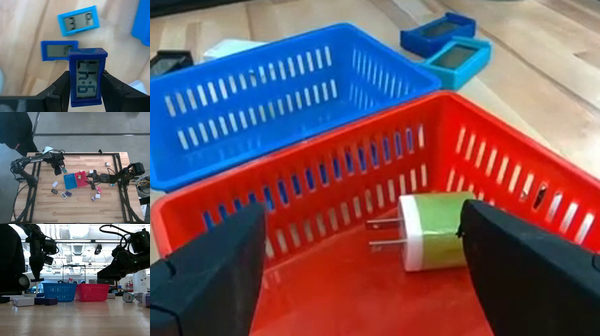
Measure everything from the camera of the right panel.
> The red basket at [536, 200], left or right of the fingertips, and how much? (Unit: inches) Number only. Positive means right.
+3.0
> Does the TCP fall short of the red basket at [536, 200] after 4 inches along its heading?
no
